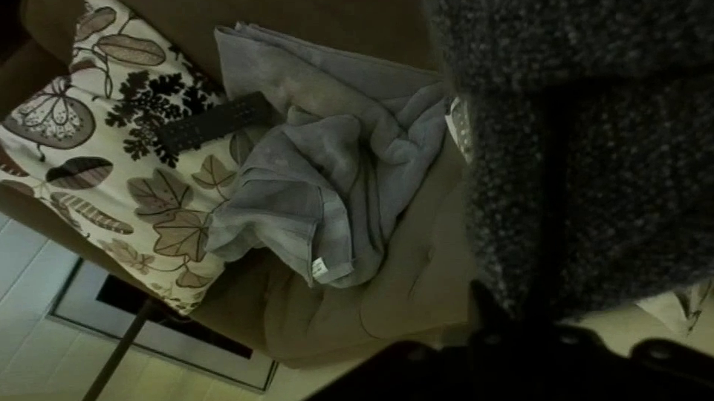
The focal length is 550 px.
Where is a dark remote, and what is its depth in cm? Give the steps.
Pixel: (215, 123)
Edges: (159, 140), (272, 106)
Span in the image = sqrt((272 - 159)^2 + (140 - 106)^2) = 118 px
Actual span ≈ 17.9 cm
Distance from the camera = focal length * actual span / span in the image = 550 * 17.9 / 118 = 83.4 cm
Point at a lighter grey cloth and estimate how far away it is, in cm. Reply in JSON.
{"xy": [328, 180], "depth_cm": 84.0}
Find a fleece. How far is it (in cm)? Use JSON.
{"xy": [669, 171], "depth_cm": 11.4}
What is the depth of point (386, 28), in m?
0.72
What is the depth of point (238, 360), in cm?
137.5
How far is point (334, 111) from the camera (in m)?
0.82
